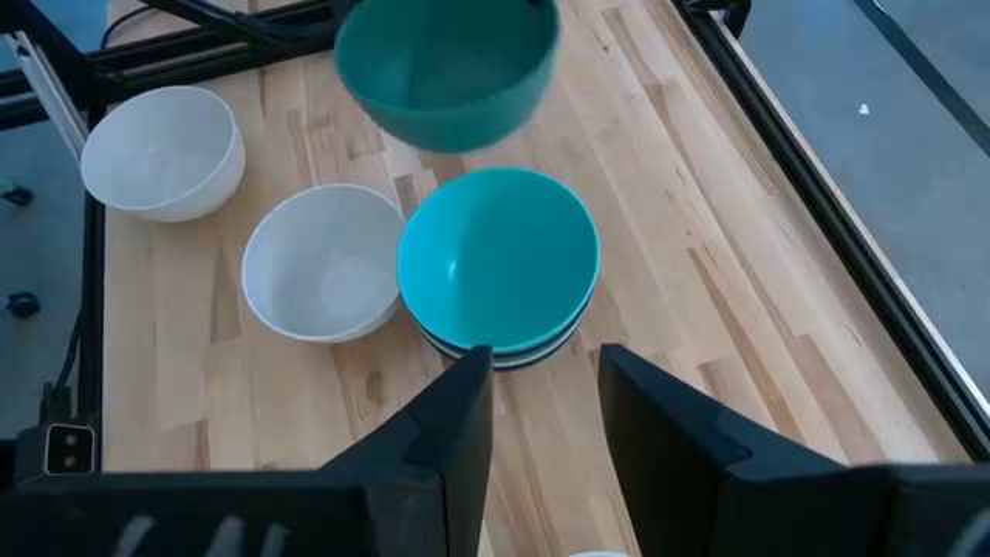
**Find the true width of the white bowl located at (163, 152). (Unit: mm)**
158

